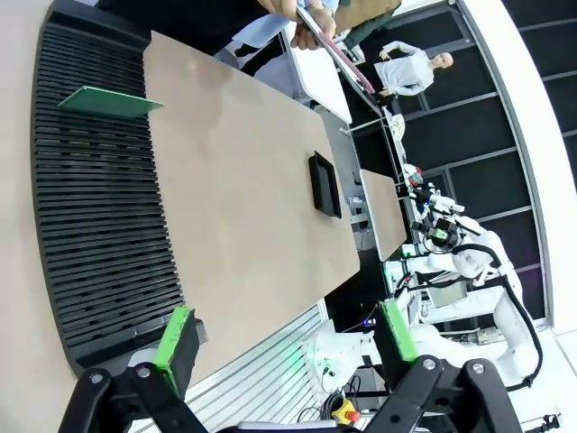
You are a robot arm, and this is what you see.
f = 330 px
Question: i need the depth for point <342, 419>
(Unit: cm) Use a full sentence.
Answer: Seen from the camera, point <342, 419> lies at a depth of 98.6 centimeters.

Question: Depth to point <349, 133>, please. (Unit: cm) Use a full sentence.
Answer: Looking through the camera, point <349, 133> is about 513.3 centimeters away.

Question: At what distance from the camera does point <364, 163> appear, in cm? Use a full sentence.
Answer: The estimated depth of point <364, 163> from the camera is 498.2 centimeters.

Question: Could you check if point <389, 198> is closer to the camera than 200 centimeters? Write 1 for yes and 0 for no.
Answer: 0

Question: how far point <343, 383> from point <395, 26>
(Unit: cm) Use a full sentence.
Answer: A straight line from point <343, 383> to point <395, 26> would be 513.4 centimeters long.

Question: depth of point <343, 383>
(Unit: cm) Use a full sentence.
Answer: The range from the camera to point <343, 383> is 101.0 centimeters.

